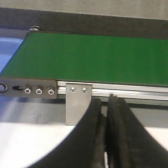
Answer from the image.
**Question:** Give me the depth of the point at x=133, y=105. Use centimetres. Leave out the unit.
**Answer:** 40.7

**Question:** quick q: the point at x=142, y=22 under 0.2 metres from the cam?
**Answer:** no

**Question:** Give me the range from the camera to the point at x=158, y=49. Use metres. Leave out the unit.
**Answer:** 0.409

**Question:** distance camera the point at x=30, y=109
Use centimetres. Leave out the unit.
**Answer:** 39.4

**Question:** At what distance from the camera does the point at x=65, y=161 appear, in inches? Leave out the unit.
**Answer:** 2.8

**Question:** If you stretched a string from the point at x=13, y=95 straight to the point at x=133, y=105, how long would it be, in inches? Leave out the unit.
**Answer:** 7.2

